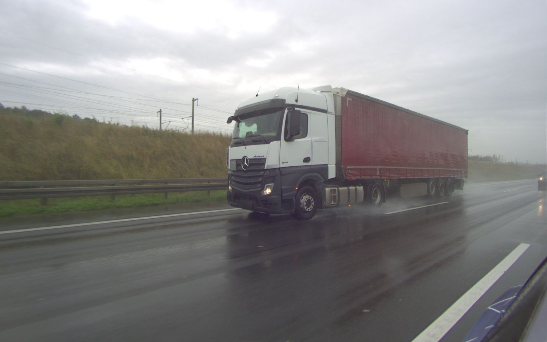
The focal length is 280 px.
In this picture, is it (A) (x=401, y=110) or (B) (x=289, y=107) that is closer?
(B) (x=289, y=107)

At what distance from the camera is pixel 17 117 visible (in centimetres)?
1495

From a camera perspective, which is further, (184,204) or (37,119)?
(37,119)

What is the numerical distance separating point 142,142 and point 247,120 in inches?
431

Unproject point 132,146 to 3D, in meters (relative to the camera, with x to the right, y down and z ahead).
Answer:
(-8.09, -1.23, 16.72)

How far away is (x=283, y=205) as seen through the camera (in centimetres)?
761

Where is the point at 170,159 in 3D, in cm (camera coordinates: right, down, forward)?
(-599, -47, 1710)

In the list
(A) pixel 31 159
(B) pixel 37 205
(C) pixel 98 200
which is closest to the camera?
(B) pixel 37 205

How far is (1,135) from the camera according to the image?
13.4 meters

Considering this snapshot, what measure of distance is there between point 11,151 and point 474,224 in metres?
17.9

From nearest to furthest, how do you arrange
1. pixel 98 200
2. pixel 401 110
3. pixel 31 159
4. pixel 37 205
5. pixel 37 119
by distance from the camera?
pixel 37 205
pixel 98 200
pixel 401 110
pixel 31 159
pixel 37 119

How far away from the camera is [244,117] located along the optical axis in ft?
29.8

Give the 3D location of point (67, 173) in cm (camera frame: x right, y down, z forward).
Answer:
(-894, 26, 1251)

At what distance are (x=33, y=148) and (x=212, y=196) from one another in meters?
8.50

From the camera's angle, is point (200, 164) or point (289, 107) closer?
point (289, 107)

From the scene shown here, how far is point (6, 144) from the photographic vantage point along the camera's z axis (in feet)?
42.9

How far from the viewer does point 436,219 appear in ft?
27.1

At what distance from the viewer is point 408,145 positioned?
12050 millimetres

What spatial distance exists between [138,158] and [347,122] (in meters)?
12.1

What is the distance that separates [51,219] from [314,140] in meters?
8.89

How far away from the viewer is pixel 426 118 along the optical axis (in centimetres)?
1335

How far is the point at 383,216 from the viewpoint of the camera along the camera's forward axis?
8.71m

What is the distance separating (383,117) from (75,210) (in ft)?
36.7
